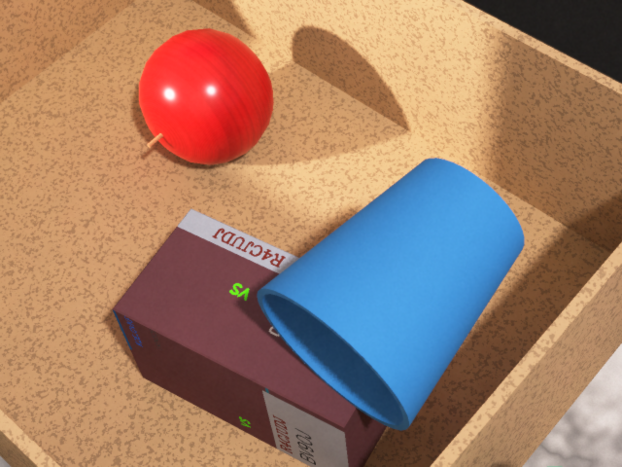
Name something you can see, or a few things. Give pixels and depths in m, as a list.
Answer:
- cup (397, 289): 0.394 m

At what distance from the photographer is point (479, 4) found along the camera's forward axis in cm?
106.9

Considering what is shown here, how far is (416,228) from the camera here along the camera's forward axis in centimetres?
40.7

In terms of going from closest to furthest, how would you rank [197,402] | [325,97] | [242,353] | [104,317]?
[242,353] < [197,402] < [104,317] < [325,97]

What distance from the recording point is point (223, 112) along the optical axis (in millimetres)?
571

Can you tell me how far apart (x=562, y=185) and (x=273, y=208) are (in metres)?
0.163

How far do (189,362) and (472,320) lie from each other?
0.144 metres

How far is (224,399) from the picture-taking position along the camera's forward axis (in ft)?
1.651

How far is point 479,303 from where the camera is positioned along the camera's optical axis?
1.369 ft

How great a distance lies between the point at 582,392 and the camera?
528mm

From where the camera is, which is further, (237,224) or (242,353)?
(237,224)

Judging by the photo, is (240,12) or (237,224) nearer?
(237,224)

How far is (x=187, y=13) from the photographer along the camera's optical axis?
70.4cm

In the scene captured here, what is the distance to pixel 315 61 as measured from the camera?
2.139ft

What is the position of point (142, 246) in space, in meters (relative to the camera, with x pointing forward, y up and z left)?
(0.596, -0.007, 0.096)

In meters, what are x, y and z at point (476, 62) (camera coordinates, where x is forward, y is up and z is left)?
(0.540, 0.088, -0.086)

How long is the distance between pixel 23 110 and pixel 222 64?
6.45 inches

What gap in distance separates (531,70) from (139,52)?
0.283 metres
